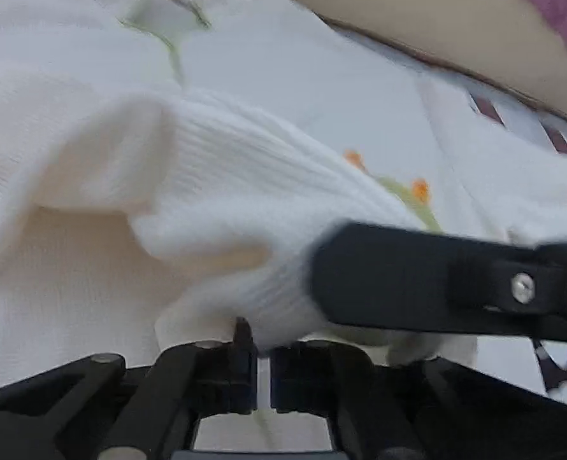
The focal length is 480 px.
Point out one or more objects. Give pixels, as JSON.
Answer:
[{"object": "shirt", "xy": [11, 175]}]

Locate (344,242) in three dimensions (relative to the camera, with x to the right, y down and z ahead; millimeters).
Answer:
(11, 2, 88)

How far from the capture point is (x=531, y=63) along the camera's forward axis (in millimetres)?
569

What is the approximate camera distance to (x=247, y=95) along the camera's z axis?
35.2 centimetres

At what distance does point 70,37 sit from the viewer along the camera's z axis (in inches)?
11.95

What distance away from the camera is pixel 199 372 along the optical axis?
0.097 m

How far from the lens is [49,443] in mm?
63

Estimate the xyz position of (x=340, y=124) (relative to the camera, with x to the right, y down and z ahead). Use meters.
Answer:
(0.047, -0.087, 0.385)

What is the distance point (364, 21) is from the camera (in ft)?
1.547

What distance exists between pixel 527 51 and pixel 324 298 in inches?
24.17

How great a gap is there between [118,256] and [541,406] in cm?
19.7

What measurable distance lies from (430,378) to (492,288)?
23 millimetres

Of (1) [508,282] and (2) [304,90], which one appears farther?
(2) [304,90]

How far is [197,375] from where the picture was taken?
0.315ft

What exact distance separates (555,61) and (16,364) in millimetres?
708

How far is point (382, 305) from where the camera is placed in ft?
0.282

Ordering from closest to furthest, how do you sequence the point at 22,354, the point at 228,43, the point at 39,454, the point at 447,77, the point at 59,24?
the point at 39,454
the point at 22,354
the point at 59,24
the point at 228,43
the point at 447,77

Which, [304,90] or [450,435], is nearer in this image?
[450,435]
